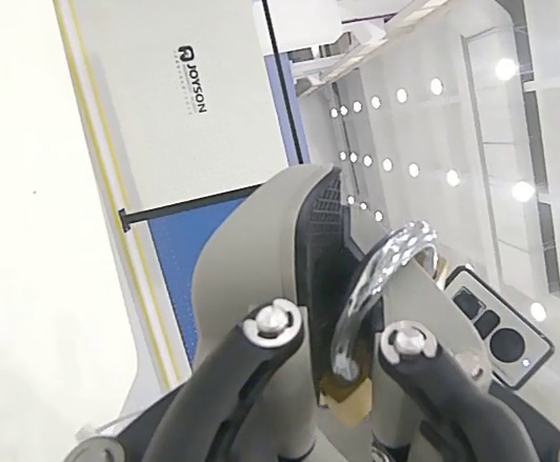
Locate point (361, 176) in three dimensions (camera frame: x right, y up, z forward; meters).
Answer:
(1.554, 1.044, 9.489)

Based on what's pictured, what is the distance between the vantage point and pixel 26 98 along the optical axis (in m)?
0.493

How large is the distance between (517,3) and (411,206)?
4009 mm

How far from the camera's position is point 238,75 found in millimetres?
2318

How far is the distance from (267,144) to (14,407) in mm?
2130

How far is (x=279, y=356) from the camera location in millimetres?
113

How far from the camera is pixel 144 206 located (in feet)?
8.075

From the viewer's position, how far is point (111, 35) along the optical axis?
2227 mm

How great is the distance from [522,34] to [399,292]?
232.61 inches

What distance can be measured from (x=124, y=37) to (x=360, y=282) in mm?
2355

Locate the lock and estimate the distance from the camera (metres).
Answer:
(345, 396), 0.144 metres

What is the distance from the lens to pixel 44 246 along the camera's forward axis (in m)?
0.471

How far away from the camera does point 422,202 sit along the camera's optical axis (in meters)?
8.149

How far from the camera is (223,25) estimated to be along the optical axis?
2.250 metres

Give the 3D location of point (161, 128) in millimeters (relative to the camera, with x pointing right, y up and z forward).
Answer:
(-533, 464, 2361)
